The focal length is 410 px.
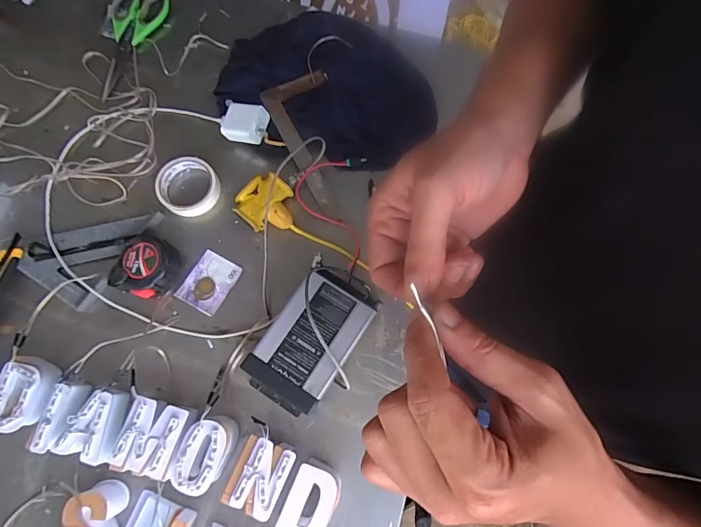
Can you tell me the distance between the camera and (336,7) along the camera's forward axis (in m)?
1.458

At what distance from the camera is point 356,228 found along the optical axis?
642 millimetres

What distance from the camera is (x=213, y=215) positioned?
0.680m

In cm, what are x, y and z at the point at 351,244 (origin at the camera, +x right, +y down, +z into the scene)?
(0.4, -2.9, 63.9)

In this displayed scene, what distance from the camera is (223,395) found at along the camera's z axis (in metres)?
0.598

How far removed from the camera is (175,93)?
0.748 meters

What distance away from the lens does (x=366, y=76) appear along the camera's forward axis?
2.247 ft

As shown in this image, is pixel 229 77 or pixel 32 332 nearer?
pixel 32 332

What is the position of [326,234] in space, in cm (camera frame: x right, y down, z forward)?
(-3.5, -4.5, 65.1)

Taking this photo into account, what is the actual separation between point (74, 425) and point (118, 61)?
61.7cm

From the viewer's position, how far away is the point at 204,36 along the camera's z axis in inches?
30.92

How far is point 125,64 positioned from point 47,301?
17.14 inches

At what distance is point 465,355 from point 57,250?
0.694m

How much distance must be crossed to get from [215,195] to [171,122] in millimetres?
163

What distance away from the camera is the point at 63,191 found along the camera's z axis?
2.299 feet

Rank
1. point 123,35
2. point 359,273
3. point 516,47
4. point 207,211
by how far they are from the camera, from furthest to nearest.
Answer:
point 123,35
point 207,211
point 359,273
point 516,47

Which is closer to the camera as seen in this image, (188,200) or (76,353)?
(76,353)

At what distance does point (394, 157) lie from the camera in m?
0.681

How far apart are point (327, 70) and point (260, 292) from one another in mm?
385

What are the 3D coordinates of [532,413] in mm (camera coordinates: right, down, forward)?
(81, 66, 179)

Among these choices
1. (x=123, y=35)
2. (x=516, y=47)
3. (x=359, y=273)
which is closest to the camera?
(x=516, y=47)

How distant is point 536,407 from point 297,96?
0.642 m
